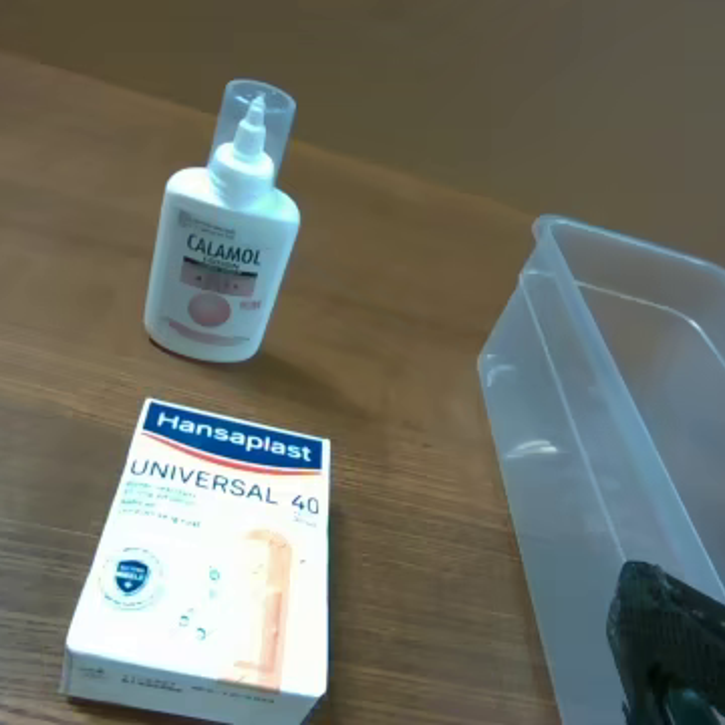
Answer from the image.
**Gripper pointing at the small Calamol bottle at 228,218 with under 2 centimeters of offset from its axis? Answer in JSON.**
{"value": false}

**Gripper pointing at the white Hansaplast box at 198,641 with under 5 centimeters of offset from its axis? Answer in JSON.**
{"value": false}

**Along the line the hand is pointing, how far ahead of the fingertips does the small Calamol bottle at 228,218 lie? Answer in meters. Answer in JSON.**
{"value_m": 0.215}

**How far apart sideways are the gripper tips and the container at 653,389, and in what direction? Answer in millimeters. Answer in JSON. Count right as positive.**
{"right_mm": 217}

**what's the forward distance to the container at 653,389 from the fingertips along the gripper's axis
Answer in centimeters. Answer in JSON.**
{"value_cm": 28.1}

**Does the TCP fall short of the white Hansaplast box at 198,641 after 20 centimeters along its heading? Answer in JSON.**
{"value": false}

